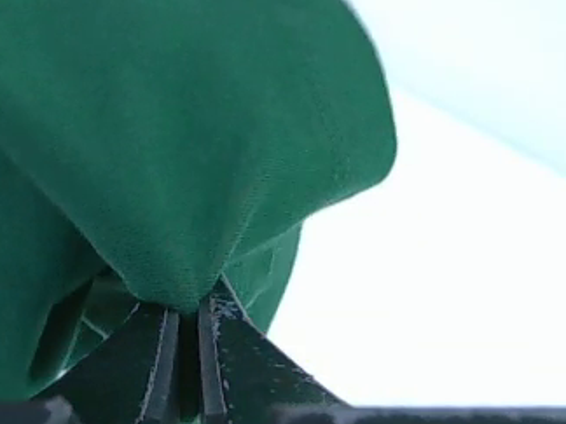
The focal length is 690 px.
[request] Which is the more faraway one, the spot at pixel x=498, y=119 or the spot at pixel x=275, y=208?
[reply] The spot at pixel x=498, y=119 is farther.
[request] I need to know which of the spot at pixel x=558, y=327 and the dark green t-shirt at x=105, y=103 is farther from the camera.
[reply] the spot at pixel x=558, y=327
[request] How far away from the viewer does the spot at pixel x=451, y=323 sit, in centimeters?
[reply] About 62.0 centimetres.
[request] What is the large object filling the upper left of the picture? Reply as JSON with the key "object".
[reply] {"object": "green cloth"}
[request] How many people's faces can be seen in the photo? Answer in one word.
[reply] Zero
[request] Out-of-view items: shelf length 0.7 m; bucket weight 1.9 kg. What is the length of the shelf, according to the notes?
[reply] It is 0.7 m.
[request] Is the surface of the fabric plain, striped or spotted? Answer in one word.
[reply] Plain
